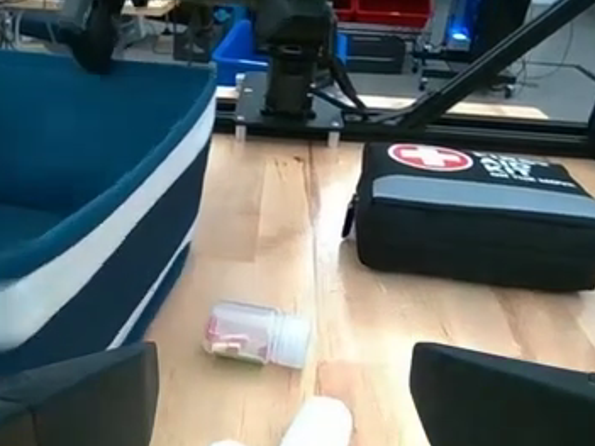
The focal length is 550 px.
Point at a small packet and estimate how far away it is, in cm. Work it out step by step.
Pixel: (256, 334)
Edges: (207, 324), (307, 344)
Size in the image = √((307 - 207)² + (344 - 324)²) = 102 px
Real size ≈ 6.1 cm
Distance from the camera = focal length × real size / size in the image = 550 × 6.1 / 102 = 32.9 cm
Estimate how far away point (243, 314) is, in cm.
33.3
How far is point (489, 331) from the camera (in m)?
0.372
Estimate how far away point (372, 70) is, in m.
3.530
